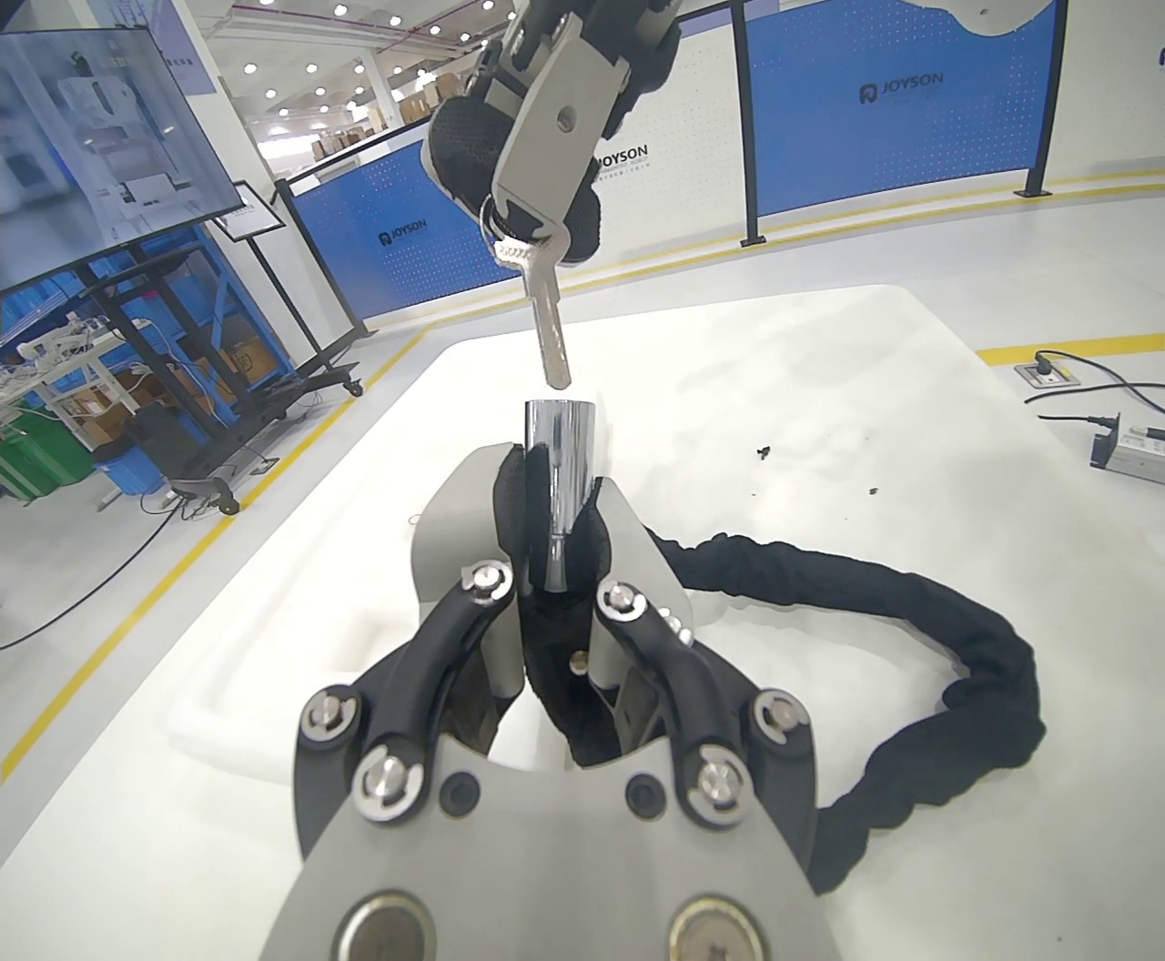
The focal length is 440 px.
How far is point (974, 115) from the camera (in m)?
1.84
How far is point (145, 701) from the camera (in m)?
0.27
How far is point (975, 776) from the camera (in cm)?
14.3
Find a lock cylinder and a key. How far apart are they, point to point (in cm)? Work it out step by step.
Lock cylinder: pixel (557, 429), depth ≈ 11.9 cm
Key: pixel (548, 313), depth ≈ 13.1 cm
Difference across the image ≈ 3.7 cm
Depth difference = 13.1 − 11.9 = 1.2 cm
Straight-line distance = √(difference across the image² + depth difference²) = √(3.7² + 1.2²) = 3.9 cm
